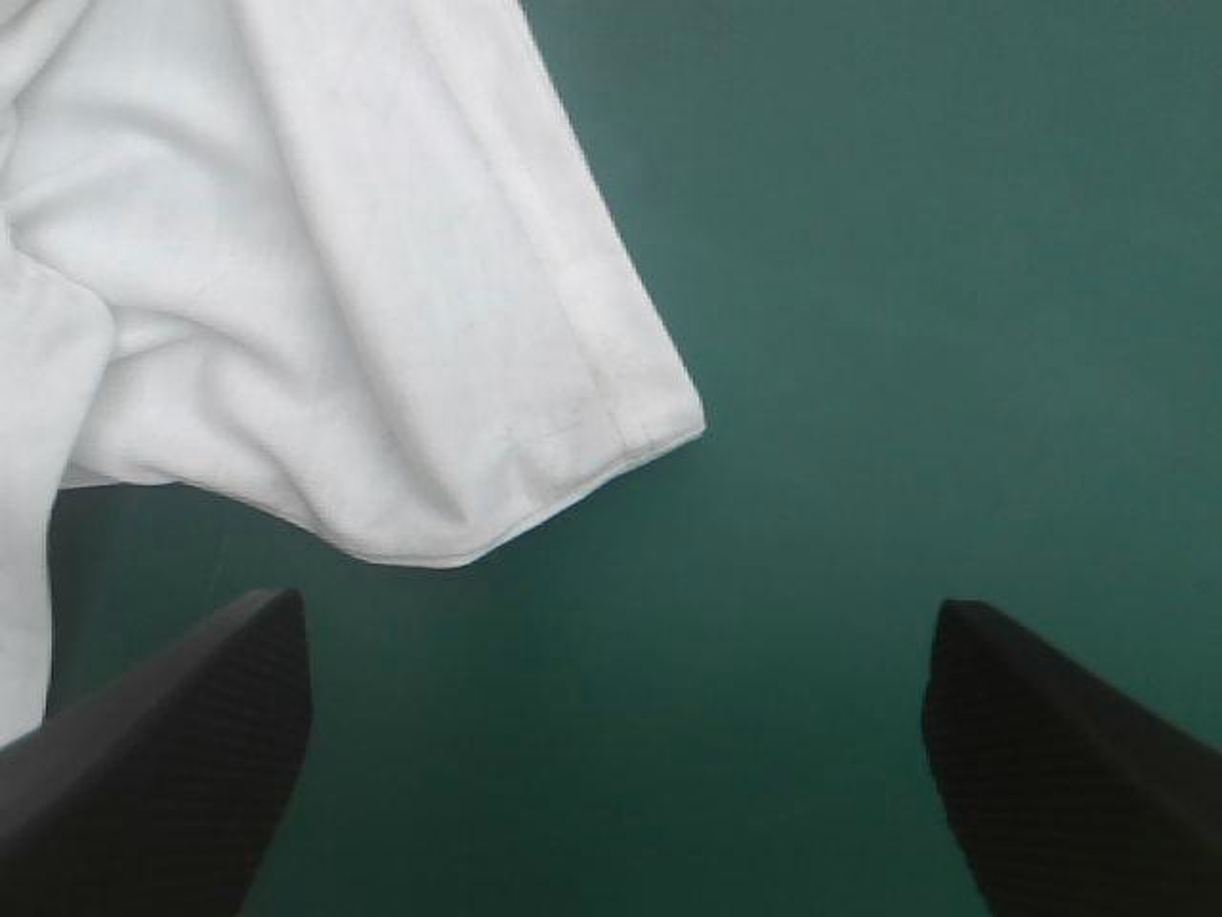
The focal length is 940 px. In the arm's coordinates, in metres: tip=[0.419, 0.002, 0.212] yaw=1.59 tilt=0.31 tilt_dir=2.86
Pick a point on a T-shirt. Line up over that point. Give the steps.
T-shirt: at (319, 285)
Spot straight below the gripper: (569, 507)
Error right in the image ≈ -0.062 m
Error up in the image ≈ 0.054 m
Image right, in the arm's axes = (cos(yaw), sin(yaw)) = (cos(1.59), sin(1.59)) = (-0.019, 1.000)
Image up, in the arm's axes = (-sin(yaw), cos(yaw)) = (-1.000, -0.019)
Move = error right × image right + error up × image up = -0.062 × (-0.019, 1.000) + 0.054 × (-1.000, -0.019) = (-0.053, -0.063) m
Goal = tip + move = (0.419, 0.002) + (-0.053, -0.063) = (0.366, -0.061) m
Distance to move = √((-0.053)² + (-0.063)²) = 0.082 m
Lined up to begin with (within 0.02 m)? 0.082 ≥ 0.02, so no
